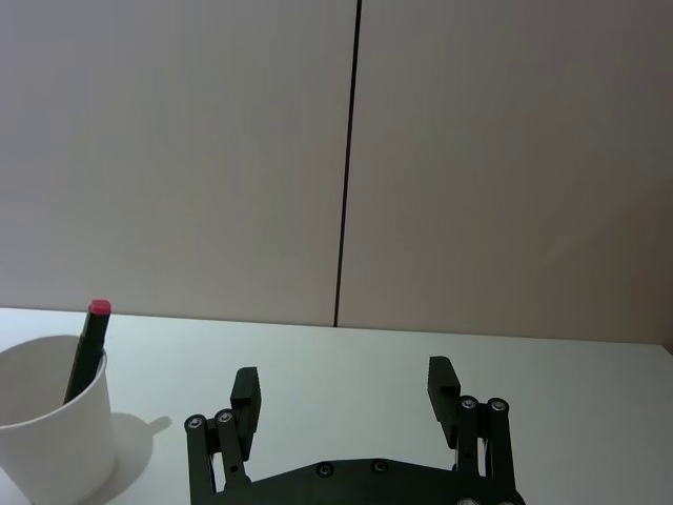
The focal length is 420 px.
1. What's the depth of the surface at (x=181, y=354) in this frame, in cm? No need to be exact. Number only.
46
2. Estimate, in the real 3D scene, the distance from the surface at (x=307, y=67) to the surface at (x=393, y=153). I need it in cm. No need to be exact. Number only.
12
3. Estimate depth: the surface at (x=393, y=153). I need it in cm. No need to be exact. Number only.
42
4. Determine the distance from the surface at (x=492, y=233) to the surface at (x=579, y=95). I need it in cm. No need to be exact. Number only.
15
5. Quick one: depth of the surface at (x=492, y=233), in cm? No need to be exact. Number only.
45
